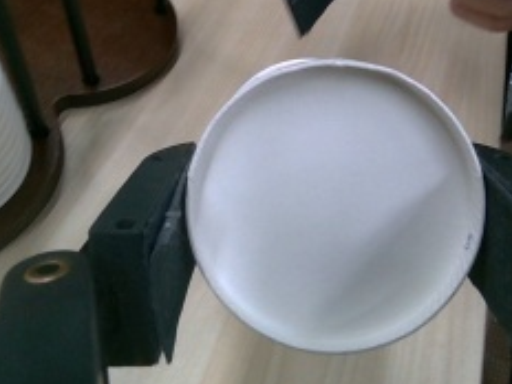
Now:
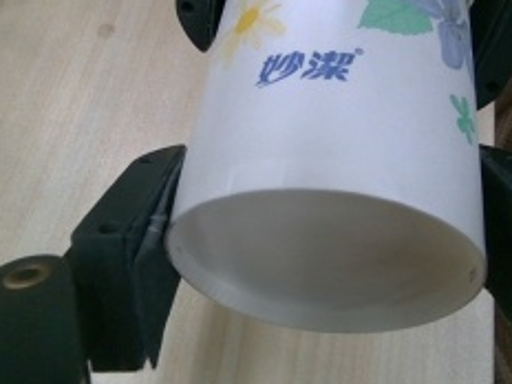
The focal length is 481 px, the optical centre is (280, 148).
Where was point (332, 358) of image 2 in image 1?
out of view
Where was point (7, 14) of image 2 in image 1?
[144, 117]
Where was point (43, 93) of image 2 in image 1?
hidden
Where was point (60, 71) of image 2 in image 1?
hidden
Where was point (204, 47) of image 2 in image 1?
hidden
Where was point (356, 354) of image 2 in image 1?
out of view
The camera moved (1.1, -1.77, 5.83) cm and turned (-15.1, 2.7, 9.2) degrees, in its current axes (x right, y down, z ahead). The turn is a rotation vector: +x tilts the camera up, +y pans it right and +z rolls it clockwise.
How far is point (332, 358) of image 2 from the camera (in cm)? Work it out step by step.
In image 1: out of view, so can't triangulate
Depth by eye ~ 14.5 cm
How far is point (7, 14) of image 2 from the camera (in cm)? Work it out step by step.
In image 1: (144, 117)
Lens distortion: small
With the camera's turn undone = (144, 117) rotated by (15.1, -2.7, -9.2) degrees = (98, 10)
Disparity in x = 98 - 7 = 91 px
Pixels from centre = 98 - 280 = -182 px
Depth = (focal length * move right - pixels from centre * move ahead) / disparity = (481 * 1.1 - (-182) * 5.83) / 91 = (529.1 - (-1061.06)) / 91 = 1590.16 / 91 = 17.5 cm
